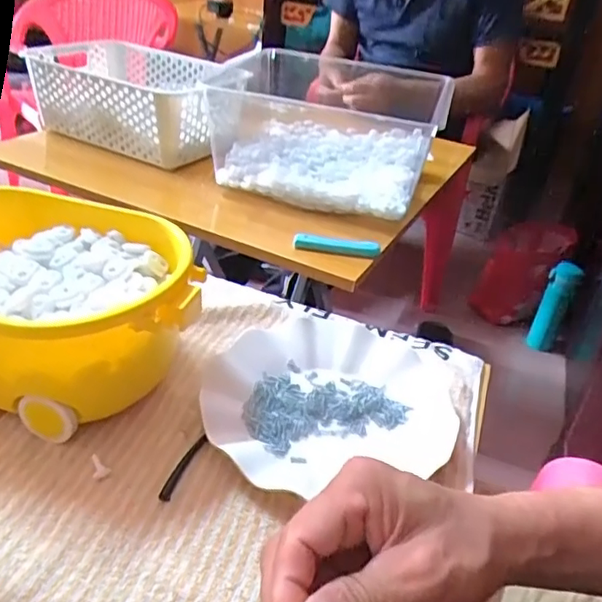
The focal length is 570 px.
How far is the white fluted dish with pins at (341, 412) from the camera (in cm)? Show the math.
Edge pixels: (200, 416), (458, 416)
Actual size ≈ 19.6 cm
Apparent size = 458 − 200 = 258 px
Distance = focal length × actual size / apparent size = 570 × 19.6 / 258 = 43.3 cm
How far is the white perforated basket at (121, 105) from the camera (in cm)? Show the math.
Edge pixels: (30, 82), (207, 119)
Actual size ≈ 28.2 cm
Apparent size = √((207 − 30)² + (119 − 82)²) = 181 px
Distance = focal length × actual size / apparent size = 570 × 28.2 / 181 = 88.8 cm
